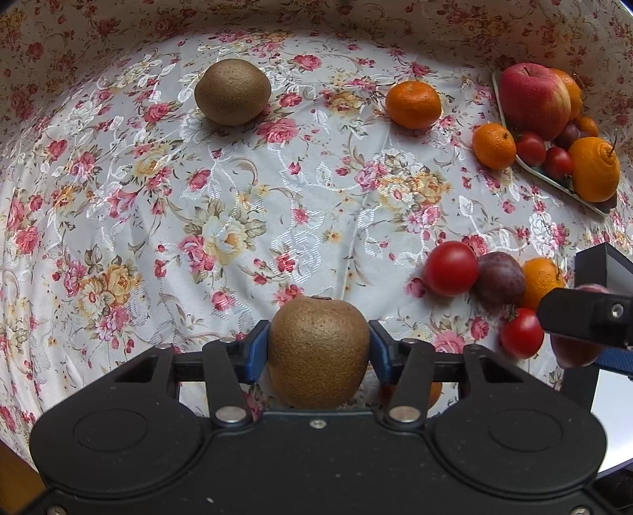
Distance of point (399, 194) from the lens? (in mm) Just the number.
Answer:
195
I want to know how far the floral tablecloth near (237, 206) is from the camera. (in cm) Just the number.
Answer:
18.0
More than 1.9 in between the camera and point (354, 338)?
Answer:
yes
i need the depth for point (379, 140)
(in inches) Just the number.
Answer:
8.0
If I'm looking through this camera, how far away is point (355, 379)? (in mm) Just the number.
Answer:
119
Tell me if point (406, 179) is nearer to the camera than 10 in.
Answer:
yes
